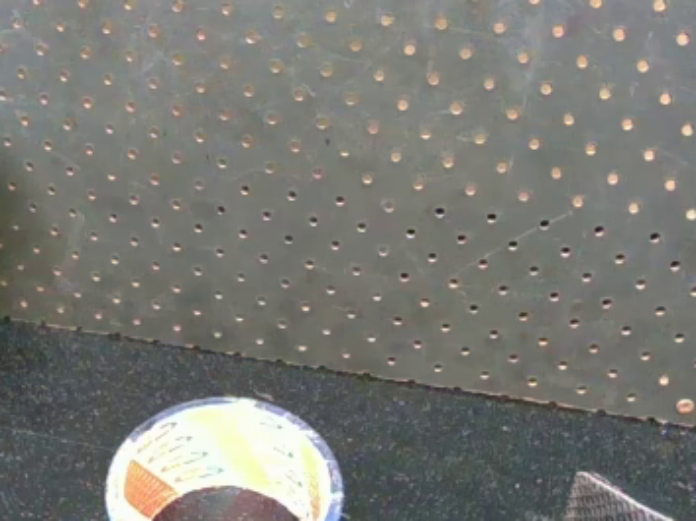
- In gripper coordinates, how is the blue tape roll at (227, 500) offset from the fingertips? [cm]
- left 2.1 centimetres, then down 15.1 centimetres, then forward 14.0 centimetres
